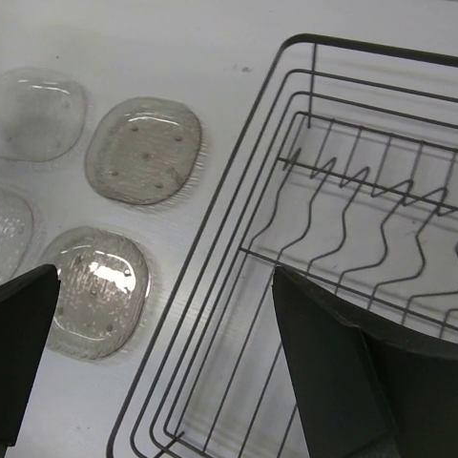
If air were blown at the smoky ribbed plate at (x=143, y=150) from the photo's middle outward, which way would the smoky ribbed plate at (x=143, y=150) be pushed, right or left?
Left.
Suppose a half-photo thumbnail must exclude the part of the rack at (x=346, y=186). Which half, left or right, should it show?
Left.
